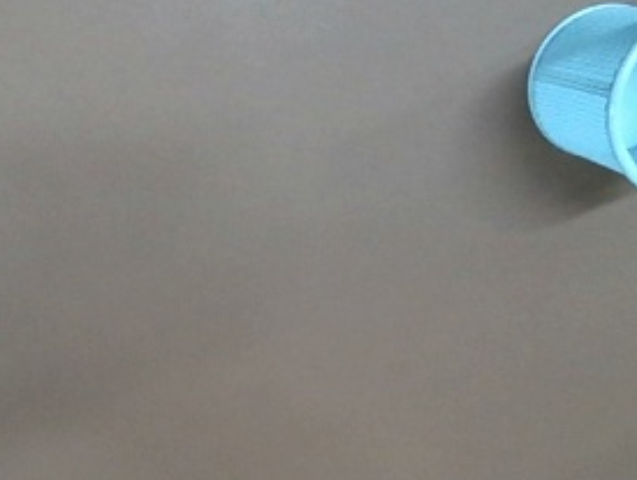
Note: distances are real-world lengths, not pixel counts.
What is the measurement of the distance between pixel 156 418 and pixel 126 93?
0.623 feet

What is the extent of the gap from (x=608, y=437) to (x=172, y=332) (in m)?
0.27

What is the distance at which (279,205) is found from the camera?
501mm

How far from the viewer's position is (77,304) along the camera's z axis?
1.624 feet

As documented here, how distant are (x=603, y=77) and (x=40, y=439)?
0.36 metres

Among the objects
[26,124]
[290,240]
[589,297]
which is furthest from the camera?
[589,297]

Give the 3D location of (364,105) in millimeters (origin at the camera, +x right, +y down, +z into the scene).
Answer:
(23, -72, 496)

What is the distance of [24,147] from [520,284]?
290mm

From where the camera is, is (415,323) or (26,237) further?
(415,323)

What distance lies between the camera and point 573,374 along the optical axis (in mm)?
557

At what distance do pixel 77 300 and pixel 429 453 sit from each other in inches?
9.03

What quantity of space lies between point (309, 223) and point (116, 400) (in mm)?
151

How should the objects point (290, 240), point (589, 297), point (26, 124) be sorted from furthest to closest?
point (589, 297)
point (290, 240)
point (26, 124)

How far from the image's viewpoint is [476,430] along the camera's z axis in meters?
0.56

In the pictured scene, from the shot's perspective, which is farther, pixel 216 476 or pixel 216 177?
pixel 216 476

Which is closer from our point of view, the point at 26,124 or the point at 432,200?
the point at 26,124

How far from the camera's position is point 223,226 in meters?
0.50

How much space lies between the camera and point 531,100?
0.51 m

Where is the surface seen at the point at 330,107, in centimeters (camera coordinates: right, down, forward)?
(0.5, -7.1, 49.3)

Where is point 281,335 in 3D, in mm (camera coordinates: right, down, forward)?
(-22, 55, 520)

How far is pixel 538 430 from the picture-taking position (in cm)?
56.3

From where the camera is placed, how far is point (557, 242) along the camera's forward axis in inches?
21.04

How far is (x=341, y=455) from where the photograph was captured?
1.790ft
